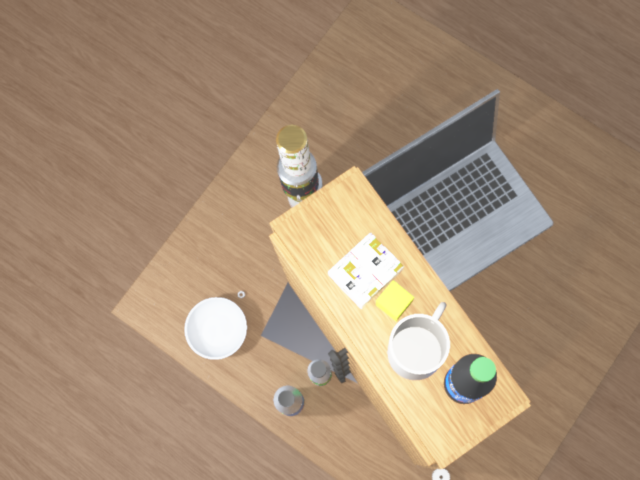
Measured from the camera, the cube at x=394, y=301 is one hundred thirty-four centimetres away.
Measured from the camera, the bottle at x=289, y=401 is one hundred sixty-six centimetres away.
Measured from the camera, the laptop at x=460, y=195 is one hundred eighty-five centimetres away.
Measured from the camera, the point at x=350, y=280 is one hundred thirty-seven centimetres away.
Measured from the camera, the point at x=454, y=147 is one hundred seventy-nine centimetres away.
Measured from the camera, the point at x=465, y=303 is one hundred eighty-one centimetres away.
